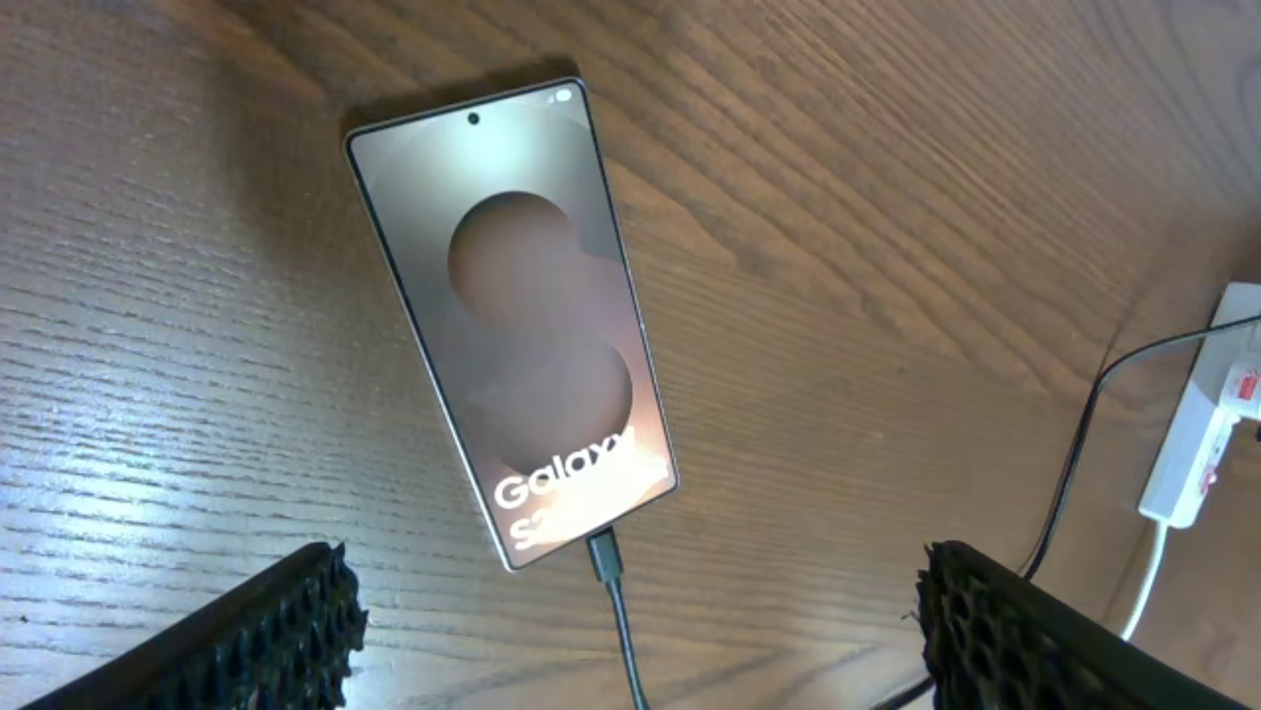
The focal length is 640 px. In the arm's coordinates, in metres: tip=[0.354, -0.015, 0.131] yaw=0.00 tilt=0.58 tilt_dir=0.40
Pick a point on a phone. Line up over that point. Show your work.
Phone: at (479, 170)
Going straight down, the gripper lands at: (417, 370)
Offset right in the picture ≈ 0.021 m
Offset up in the picture ≈ 0.064 m
Picture right, in the arm's axes = (cos(yaw), sin(yaw)) = (cos(0.00), sin(0.00)) = (1.000, 0.000)
Picture up, in the arm's axes = (-sin(yaw), cos(yaw)) = (0.000, 1.000)
Move = offset right * picture right + offset up * picture up = 0.021 * (1.000, 0.000) + 0.064 * (0.000, 1.000) = (0.021, 0.064) m
Goal = tip + move = (0.354, -0.015) + (0.021, 0.064) = (0.375, 0.049) m
Length of the move = sqrt(0.021^2 + 0.064^2) = 0.067 m
Lined up to begin with (within 0.02 m)? 0.067 >= 0.02, so no
